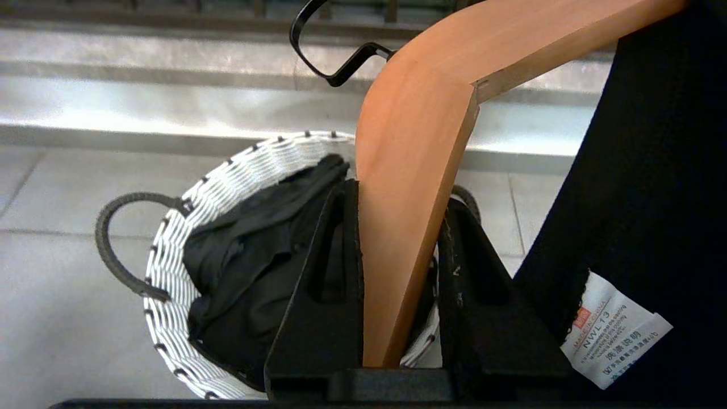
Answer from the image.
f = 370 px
camera-to-basket near (187, 227) distance: 49.9 cm
the spot at pixel (173, 392)/the spot at pixel (115, 135) closer to camera: the spot at pixel (173, 392)
distance from camera to the spot at pixel (496, 233): 79.8 cm
real distance the basket near (187, 227) to the spot at pixel (115, 135): 57.0 cm
camera range to the spot at pixel (133, 314): 70.2 cm
the spot at pixel (49, 55) distance from lens: 72.7 cm
viewer distance to the spot at pixel (45, 383): 64.8 cm
estimated depth of the spot at pixel (79, 289): 72.5 cm
